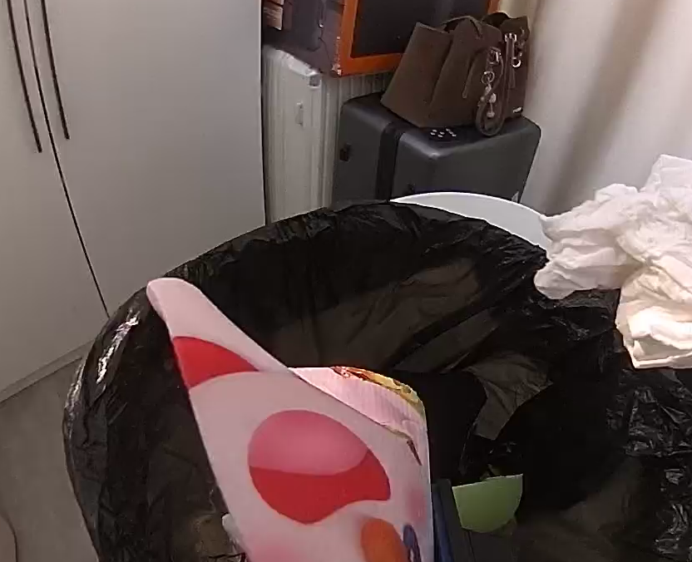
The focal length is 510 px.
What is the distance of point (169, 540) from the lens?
0.220 metres

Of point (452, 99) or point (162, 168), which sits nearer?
point (452, 99)

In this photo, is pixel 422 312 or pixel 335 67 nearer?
pixel 422 312

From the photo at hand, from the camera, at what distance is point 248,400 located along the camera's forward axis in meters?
0.067

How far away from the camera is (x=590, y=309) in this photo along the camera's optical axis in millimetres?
214

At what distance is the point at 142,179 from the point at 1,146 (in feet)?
1.179

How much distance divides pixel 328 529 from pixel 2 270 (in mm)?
1216

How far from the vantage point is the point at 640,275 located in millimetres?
96

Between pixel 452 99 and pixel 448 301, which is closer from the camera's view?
pixel 448 301

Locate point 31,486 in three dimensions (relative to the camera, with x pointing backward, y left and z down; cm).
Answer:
(-101.3, 78.9, 46.2)

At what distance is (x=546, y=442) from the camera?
0.852 ft

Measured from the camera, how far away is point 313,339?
307 mm

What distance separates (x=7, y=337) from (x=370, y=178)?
3.148 ft

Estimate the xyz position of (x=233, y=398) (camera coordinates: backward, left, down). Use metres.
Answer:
(-0.065, 0.015, 0.015)

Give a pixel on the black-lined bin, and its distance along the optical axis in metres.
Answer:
(388, 258), 0.279 metres

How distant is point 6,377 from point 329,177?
988mm

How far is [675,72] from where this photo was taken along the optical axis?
0.774 metres

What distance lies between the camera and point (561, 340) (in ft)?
0.768
